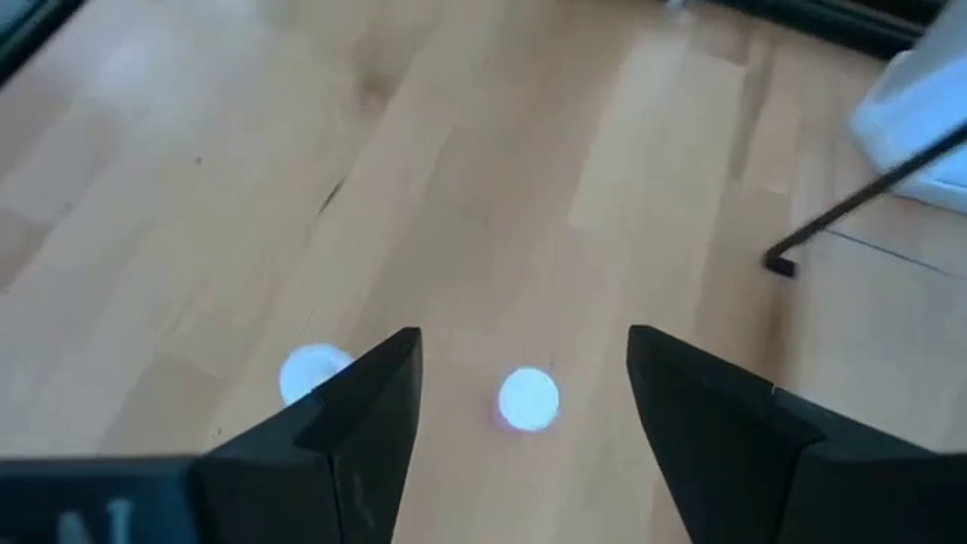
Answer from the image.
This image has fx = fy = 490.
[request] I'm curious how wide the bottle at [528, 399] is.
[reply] 1.1 in
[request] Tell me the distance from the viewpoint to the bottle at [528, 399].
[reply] 8.4 in
